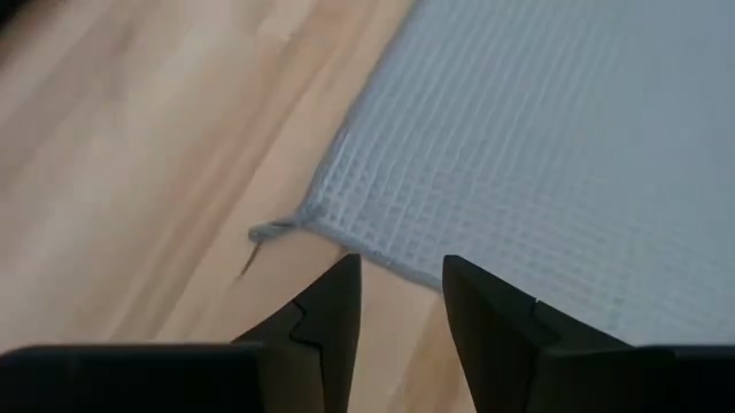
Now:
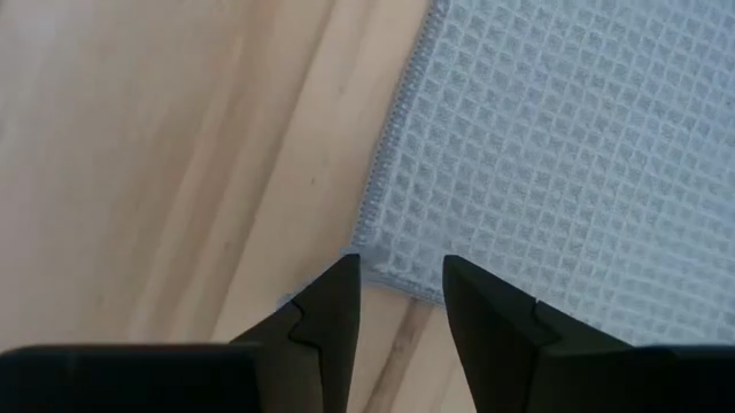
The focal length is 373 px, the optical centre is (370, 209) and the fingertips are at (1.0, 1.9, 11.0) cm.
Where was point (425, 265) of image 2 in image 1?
[348, 219]
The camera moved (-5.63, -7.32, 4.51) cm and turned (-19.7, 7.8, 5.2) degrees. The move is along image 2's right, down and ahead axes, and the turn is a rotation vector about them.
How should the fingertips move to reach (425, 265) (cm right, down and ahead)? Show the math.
Match in image 1: (348, 219)
Lens distortion: small
Without the rotation = (348, 219) rotated by (19.7, -7.8, -5.2) degrees = (288, 90)
Disparity in y = 90 - 265 = -175 px
Pixels from centre = 90 - 209 = -119 px
Depth = (focal length * move down - pixels from centre * move ahead) / disparity = (373 * (-7.32) - (-119) * 4.51) / (-175) = (-2730.36 - (-536.69)) / (-175) = -2193.67 / (-175) = 12.5 cm
Right of the camera = (x - centre x) * depth / focal length = (425 - 370) * 12.5 / 373 = 1.8 cm
Down from the camera = (y - centre y) * depth / focal length = (265 - 209) * 12.5 / 373 = 1.9 cm
From the fingertips = (right, down, depth) - fingertips = (1.8, 1.9, 12.5) - (1.0, 1.9, 11.0) = (0.8, 0.0, 1.5) cm
Is that point where the fingertips would close? maybe
